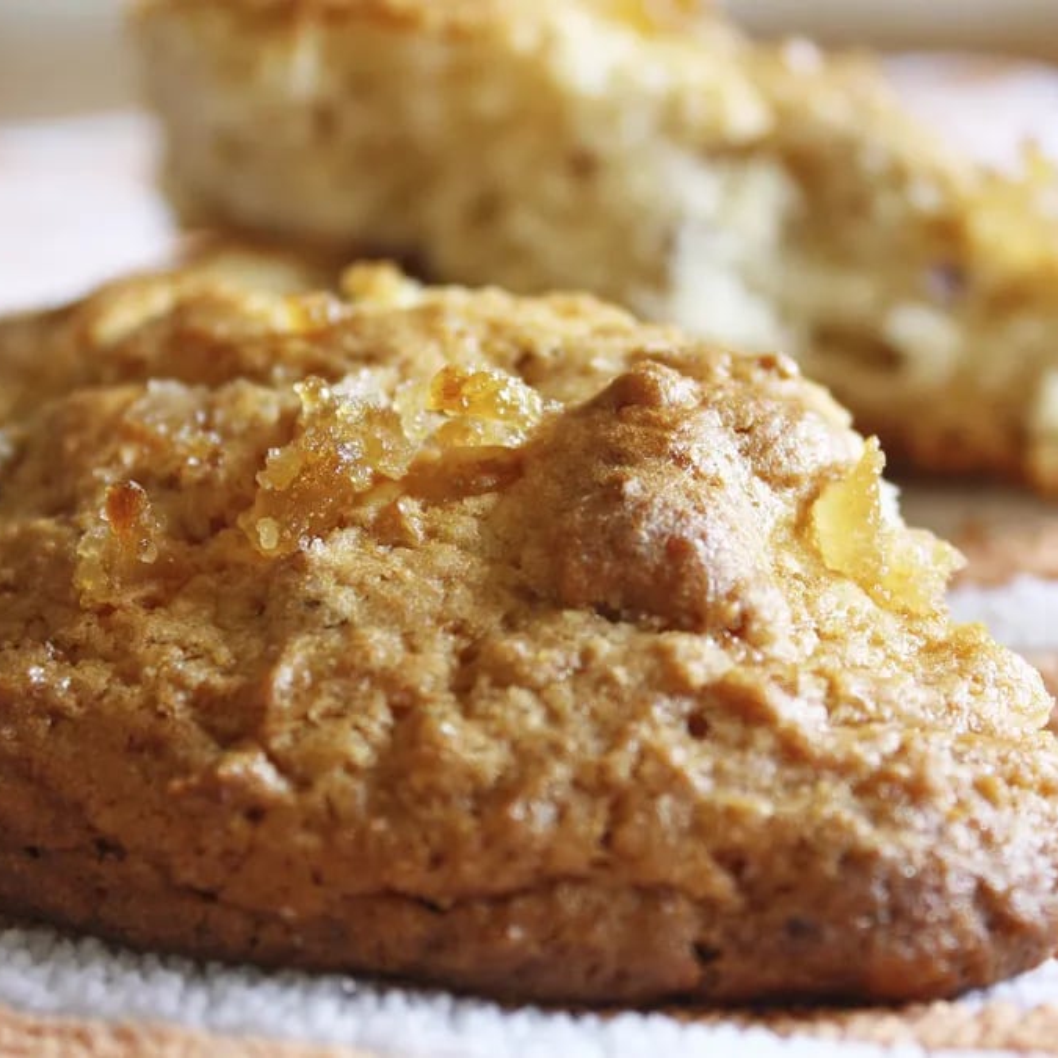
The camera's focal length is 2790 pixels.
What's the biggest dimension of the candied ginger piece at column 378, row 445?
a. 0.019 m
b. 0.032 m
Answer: a. 0.019 m
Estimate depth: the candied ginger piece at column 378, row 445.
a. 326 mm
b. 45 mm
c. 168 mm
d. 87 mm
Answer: c. 168 mm
